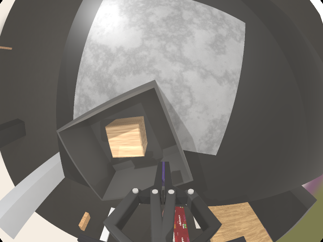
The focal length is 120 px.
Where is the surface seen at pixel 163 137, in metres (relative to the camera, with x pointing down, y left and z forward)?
(0.026, -0.003, 0.203)

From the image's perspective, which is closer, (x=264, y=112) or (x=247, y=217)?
(x=264, y=112)

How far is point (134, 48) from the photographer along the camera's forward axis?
0.170 metres

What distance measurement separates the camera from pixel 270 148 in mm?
221

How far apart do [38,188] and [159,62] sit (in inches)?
52.86

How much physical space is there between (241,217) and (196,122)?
1589mm

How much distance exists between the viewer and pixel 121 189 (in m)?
0.161

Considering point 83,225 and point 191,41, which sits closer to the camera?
point 191,41

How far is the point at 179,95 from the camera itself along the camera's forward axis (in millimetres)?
190

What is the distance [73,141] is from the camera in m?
0.143

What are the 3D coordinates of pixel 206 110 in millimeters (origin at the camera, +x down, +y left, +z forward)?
(-18, -74, 196)

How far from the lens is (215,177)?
0.233 meters

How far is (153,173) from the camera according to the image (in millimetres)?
175

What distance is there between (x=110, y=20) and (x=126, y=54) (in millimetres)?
82

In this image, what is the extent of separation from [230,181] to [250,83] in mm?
221

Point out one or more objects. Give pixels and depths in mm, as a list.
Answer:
- bin (125, 170): 211 mm
- cube (127, 137): 154 mm

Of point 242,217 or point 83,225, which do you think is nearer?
point 242,217

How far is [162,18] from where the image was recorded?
157 mm
